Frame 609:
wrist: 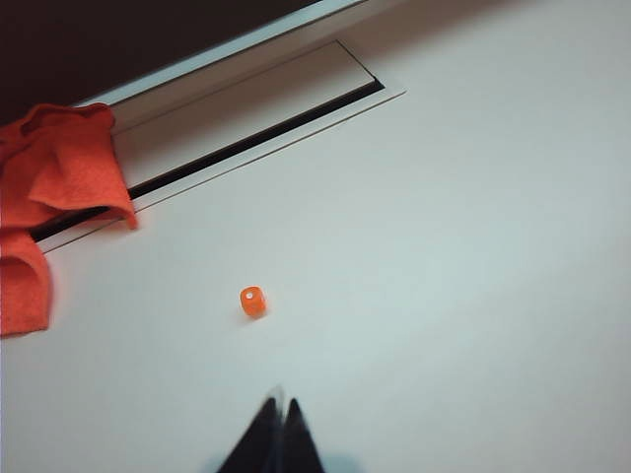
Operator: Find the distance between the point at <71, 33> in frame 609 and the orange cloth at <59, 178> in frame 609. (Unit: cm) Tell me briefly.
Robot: Around 12.3 cm, point to point.
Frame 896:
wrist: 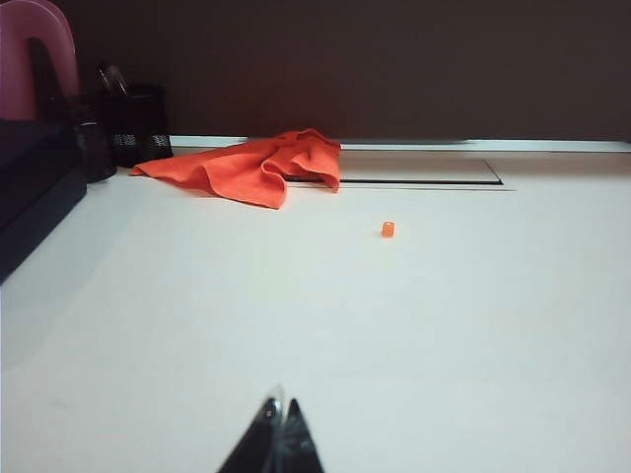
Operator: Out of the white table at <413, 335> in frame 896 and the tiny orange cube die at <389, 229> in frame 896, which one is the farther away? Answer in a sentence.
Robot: The tiny orange cube die sits farther back.
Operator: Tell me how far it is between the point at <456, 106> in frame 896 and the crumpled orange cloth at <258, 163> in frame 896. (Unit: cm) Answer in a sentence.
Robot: My estimate is 30.1 cm.
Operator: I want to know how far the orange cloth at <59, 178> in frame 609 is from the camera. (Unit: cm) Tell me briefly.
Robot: Roughly 33.1 cm from the viewpoint.
